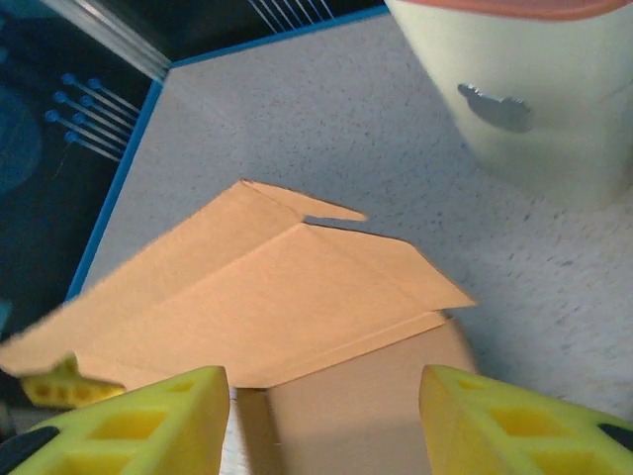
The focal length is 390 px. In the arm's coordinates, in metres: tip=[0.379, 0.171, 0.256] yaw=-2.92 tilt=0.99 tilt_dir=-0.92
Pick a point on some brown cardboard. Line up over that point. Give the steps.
Brown cardboard: pixel (264, 294)
Where the gripper would land: (500, 399)
Error right in the picture ≈ -0.082 m
Error up in the picture ≈ 0.052 m
Picture right, in the arm's axes = (cos(yaw), sin(yaw)) = (cos(-2.92), sin(-2.92)) = (-0.976, -0.220)
Picture up, in the arm's axes = (-sin(yaw), cos(yaw)) = (0.220, -0.976)
Move = error right * picture right + error up * picture up = -0.082 * (-0.976, -0.220) + 0.052 * (0.220, -0.976) = (0.091, -0.033) m
Goal = tip + move = (0.379, 0.171) + (0.091, -0.033) = (0.470, 0.138) m
Length of the move = sqrt(0.091^2 + (-0.033)^2) = 0.097 m
Lined up to begin with (within 0.02 m)? 0.097 >= 0.02, so no
